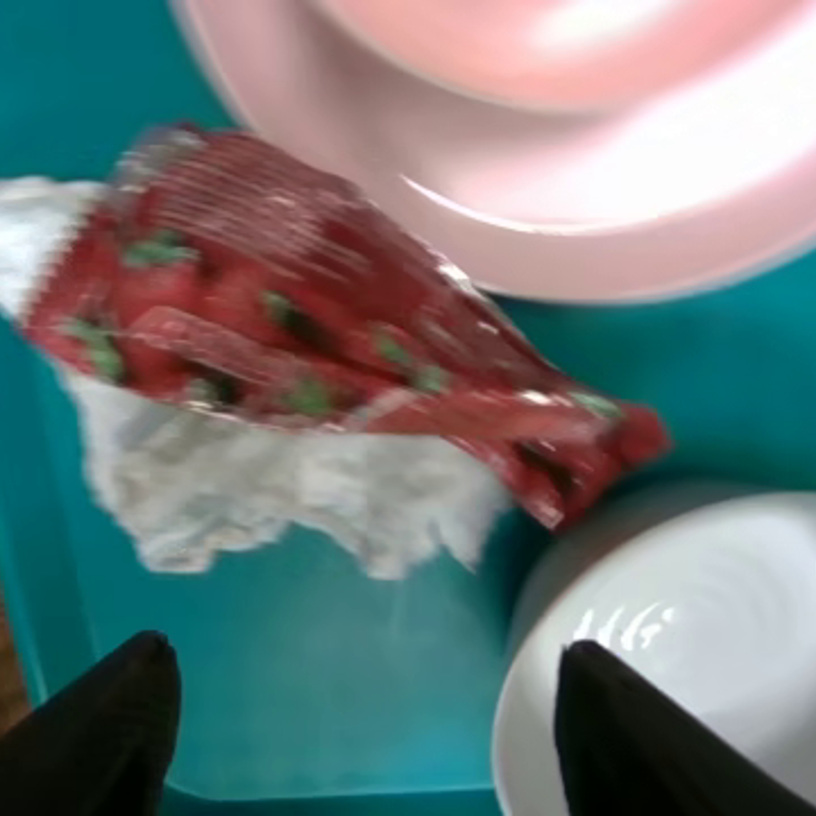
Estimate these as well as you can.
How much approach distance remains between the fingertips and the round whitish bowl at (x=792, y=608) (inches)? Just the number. 3.6
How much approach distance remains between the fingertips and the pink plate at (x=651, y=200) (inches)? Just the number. 4.3
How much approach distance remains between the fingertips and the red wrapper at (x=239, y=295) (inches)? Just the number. 2.9
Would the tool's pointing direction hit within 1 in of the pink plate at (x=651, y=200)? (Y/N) N
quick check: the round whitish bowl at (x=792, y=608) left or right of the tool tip right
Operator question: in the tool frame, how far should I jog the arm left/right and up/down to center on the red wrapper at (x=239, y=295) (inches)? left 1.0; up 1.1
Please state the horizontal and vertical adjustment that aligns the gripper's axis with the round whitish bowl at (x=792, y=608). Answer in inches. right 4.8; down 2.8
